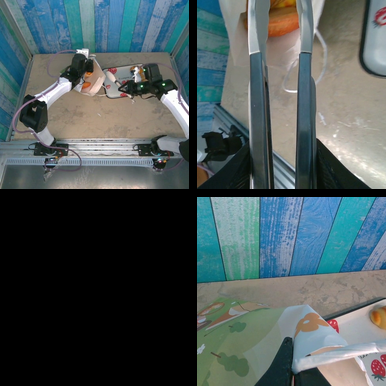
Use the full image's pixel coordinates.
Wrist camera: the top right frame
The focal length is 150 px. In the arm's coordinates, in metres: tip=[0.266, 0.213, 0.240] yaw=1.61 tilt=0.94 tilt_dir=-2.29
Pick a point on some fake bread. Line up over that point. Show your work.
Fake bread: at (281, 21)
Spot straight below the gripper: (382, 122)
Error right in the image: about -0.138 m
Error up in the image: about 0.198 m
Image right, in the arm's axes = (cos(yaw), sin(yaw)) = (cos(1.61), sin(1.61)) = (-0.039, 0.999)
Image up, in the arm's axes = (-sin(yaw), cos(yaw)) = (-0.999, -0.039)
Move = error right * image right + error up * image up = -0.138 * (-0.039, 0.999) + 0.198 * (-0.999, -0.039) = (-0.192, -0.146) m
Goal = tip + move = (0.266, 0.213) + (-0.192, -0.146) = (0.074, 0.067) m
Distance to move = sqrt((-0.192)^2 + (-0.146)^2) = 0.241 m
Lined up before moving (within 0.02 m)? 0.241 >= 0.02, so no
